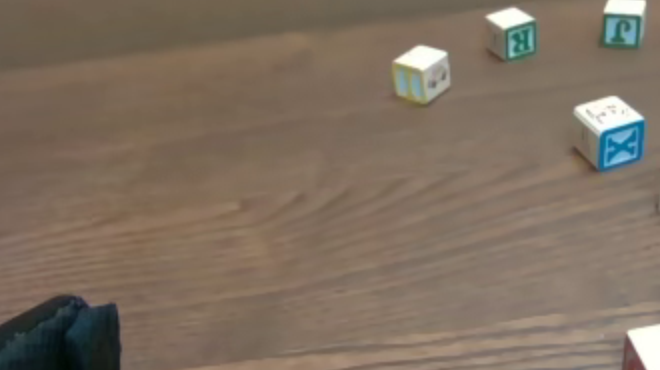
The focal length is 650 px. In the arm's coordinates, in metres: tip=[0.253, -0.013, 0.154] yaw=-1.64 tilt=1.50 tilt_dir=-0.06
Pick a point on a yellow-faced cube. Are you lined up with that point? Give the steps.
Yellow-faced cube: at (423, 73)
Spot straight below the gripper: below the picture
Gap right in the picture ≈ -0.006 m
Gap up in the picture ≈ 0.345 m
Picture right, in the arm's axes = (cos(yaw), sin(yaw)) = (cos(-1.64), sin(-1.64)) = (-0.069, -0.998)
Picture up, in the arm's axes = (-sin(yaw), cos(yaw)) = (0.998, -0.069)
Move = gap right * picture right + gap up * picture up = -0.006 * (-0.069, -0.998) + 0.345 * (0.998, -0.069) = (0.345, -0.018) m
New position = tip + move = (0.253, -0.013) + (0.345, -0.018) = (0.598, -0.031) m
Length of the move = sqrt(0.345^2 + (-0.018)^2) = 0.345 m
Lined up (within 0.02 m)? 0.345 >= 0.02, so no
